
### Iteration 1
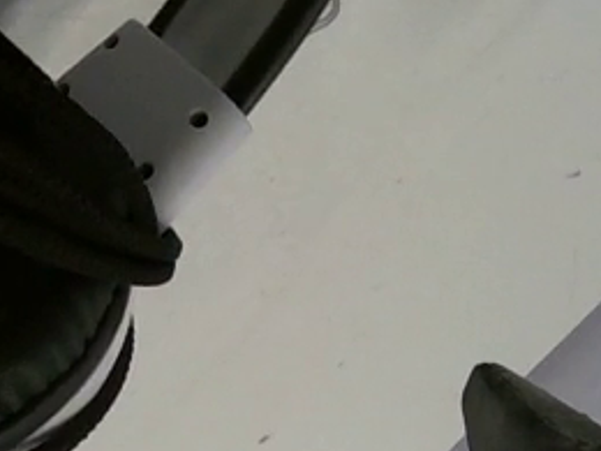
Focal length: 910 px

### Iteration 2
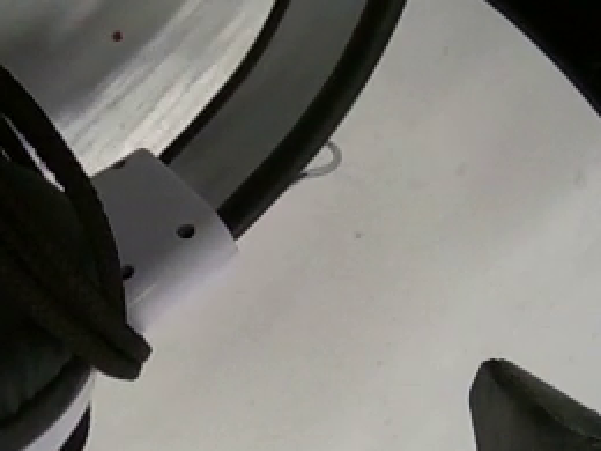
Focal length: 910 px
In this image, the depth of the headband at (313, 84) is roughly 0.205 m.
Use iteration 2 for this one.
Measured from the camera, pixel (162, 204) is 0.199 m away.
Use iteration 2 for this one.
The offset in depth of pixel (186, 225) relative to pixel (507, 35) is -0.095 m.
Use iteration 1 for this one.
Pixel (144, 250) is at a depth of 0.169 m.
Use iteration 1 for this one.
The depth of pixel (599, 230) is 0.527 m.
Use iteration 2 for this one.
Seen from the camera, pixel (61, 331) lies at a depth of 0.157 m.
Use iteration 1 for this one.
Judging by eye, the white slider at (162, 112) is 0.193 m from the camera.
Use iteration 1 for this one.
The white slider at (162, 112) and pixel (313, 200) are 0.161 m apart.
